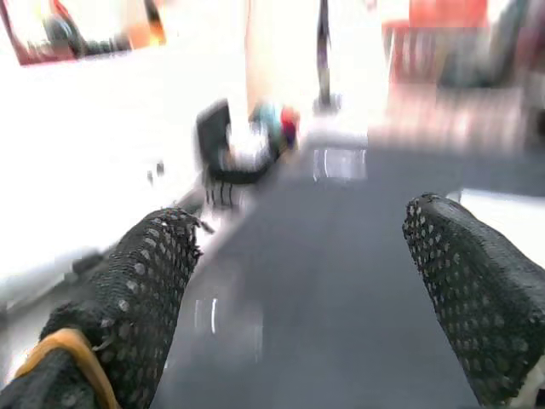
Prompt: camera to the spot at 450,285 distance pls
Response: 7.7 centimeters

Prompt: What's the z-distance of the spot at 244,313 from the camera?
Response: 37.2 centimeters

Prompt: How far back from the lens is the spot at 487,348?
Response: 6.5 centimeters

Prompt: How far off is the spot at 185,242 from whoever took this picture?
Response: 8.9 centimeters

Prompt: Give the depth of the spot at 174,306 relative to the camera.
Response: 7.9 centimeters

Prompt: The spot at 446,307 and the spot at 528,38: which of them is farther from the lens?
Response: The spot at 528,38

